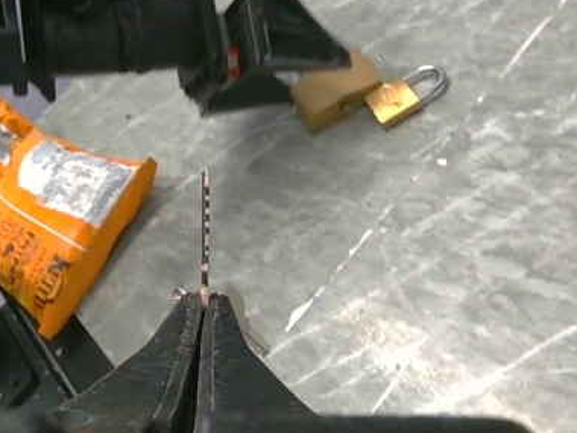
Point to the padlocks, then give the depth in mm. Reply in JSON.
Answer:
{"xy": [328, 94], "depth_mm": 472}

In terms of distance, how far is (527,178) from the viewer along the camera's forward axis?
0.376 metres

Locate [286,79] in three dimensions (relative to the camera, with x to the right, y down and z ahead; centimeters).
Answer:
(-0.3, -11.4, 50.7)

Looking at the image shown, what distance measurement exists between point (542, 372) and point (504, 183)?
0.122 metres

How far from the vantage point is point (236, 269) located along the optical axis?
437 millimetres

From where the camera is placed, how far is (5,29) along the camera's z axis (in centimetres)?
34.2

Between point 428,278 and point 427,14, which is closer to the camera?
point 428,278

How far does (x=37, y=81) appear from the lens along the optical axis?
37.6 cm

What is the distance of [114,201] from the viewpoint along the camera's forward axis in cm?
50.0

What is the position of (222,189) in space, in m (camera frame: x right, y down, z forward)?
(-0.055, -0.023, 0.494)

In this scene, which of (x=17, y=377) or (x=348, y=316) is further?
(x=17, y=377)

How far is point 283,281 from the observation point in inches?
16.21

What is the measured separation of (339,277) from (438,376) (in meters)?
0.093

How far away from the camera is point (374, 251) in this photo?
1.292 ft

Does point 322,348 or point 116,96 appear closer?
point 322,348

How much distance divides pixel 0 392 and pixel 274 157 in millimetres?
294

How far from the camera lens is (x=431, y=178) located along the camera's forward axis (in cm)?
40.6

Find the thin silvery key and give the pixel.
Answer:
(205,230)

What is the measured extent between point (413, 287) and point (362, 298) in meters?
0.032
